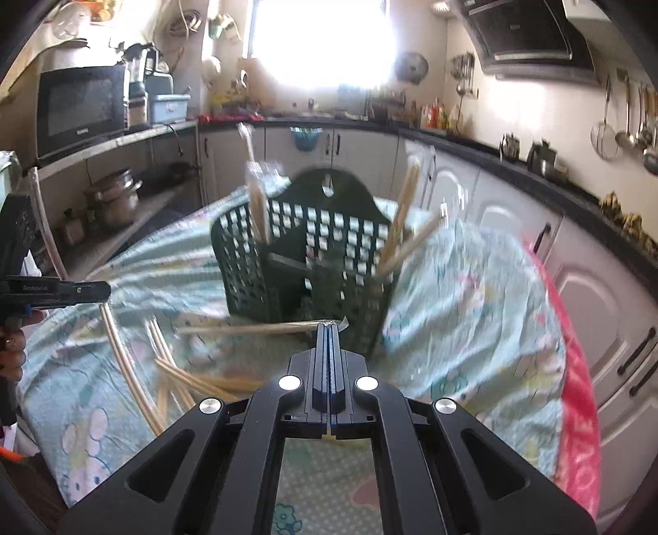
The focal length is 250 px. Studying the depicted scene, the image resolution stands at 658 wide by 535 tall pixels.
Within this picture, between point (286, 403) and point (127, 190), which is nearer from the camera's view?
point (286, 403)

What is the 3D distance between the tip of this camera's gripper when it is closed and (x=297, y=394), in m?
0.06

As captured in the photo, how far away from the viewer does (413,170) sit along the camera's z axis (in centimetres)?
20.6

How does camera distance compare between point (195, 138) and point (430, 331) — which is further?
point (195, 138)

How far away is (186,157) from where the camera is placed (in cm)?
130.9

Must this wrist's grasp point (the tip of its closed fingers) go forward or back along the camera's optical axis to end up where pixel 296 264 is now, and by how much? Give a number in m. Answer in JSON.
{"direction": "forward", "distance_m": 0.070}

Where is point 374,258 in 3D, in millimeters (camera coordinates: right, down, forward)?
(47, -11, 246)

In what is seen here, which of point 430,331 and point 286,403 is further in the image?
point 430,331

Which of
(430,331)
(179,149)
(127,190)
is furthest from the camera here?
(179,149)

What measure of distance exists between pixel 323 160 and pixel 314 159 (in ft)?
0.17

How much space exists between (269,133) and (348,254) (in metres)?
1.37

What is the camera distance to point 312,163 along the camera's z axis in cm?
144.3

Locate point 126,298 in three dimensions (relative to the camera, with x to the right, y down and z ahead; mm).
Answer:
(-283, 40, 271)

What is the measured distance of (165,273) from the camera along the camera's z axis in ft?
1.06

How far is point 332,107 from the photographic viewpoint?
1668 millimetres

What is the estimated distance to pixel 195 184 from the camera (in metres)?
1.37

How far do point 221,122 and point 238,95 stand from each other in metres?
0.41

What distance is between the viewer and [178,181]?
3.880 feet

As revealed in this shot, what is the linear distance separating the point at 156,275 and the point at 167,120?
116.8cm

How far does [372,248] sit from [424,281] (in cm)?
15.1

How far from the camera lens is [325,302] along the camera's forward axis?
0.21m

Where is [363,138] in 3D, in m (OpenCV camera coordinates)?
(0.221, -0.802, 1.377)

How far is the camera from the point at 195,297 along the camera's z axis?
296mm

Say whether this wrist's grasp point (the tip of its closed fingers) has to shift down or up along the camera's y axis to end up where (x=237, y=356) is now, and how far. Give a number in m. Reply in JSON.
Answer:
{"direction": "down", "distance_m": 0.049}

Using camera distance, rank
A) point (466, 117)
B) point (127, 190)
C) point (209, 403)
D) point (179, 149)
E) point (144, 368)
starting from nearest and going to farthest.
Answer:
point (209, 403) → point (144, 368) → point (127, 190) → point (179, 149) → point (466, 117)

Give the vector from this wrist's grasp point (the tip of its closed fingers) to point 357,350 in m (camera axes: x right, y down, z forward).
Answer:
(0.027, 0.036, 0.094)

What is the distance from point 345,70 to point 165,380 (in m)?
2.19
